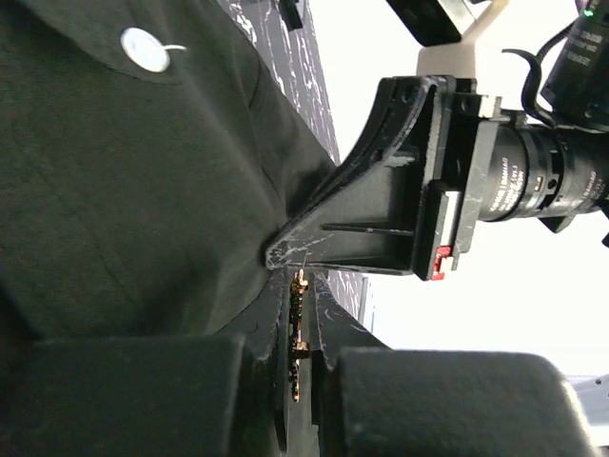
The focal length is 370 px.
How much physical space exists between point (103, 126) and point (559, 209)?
0.231 meters

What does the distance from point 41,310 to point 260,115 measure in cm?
20.0

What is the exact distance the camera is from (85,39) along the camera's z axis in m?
0.079

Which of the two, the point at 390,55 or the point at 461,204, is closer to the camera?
the point at 461,204

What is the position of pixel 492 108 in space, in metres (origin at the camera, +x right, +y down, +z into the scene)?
(0.080, -0.053, 0.158)

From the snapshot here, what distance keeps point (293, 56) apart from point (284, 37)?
2.6cm

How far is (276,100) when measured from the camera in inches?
11.19

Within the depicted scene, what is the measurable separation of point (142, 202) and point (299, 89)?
12.43 inches

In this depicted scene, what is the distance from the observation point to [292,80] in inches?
14.78

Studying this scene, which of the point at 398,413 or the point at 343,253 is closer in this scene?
the point at 398,413

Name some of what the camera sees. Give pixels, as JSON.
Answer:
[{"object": "tiny golden brooch", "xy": [299, 319]}]

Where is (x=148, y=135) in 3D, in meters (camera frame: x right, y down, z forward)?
(-0.051, -0.031, 0.119)

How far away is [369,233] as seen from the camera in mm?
202

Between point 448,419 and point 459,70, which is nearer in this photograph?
point 448,419

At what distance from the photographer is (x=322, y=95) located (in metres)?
0.500

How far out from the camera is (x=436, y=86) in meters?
0.165

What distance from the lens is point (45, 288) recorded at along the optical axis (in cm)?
8.2

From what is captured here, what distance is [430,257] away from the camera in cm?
18.7
